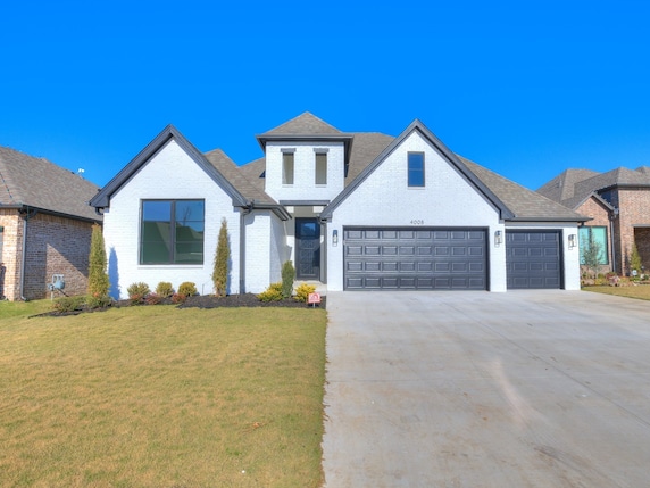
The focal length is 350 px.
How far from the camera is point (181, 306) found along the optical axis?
10859mm

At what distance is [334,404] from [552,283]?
14.0 m

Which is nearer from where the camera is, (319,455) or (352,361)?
(319,455)

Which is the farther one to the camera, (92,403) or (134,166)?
(134,166)

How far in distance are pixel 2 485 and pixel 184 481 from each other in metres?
1.37

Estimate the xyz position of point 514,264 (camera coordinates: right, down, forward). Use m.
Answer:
(7.97, 0.86, 14.32)

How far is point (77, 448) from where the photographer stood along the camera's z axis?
3.16m

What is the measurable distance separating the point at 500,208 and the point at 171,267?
12917 millimetres

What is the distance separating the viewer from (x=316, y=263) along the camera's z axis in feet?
59.8

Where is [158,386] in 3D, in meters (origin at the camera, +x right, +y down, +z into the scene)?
(-2.18, 1.86, 4.59)

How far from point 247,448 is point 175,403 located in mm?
1435

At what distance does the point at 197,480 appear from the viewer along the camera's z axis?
2.66 meters

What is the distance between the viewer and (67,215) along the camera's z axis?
14.7 metres

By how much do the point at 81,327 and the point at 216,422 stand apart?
665cm

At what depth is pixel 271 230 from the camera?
44.8ft

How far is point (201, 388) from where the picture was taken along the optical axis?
14.7 feet

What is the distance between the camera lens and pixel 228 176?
14185 millimetres

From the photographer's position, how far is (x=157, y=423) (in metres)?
3.57

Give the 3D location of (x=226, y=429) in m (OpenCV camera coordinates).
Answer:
(-0.97, 1.83, 3.42)

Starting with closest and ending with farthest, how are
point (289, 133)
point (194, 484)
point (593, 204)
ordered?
1. point (194, 484)
2. point (289, 133)
3. point (593, 204)

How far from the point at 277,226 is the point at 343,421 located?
39.5 feet

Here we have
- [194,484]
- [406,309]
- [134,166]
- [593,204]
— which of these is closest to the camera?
[194,484]

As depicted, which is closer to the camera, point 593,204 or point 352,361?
point 352,361
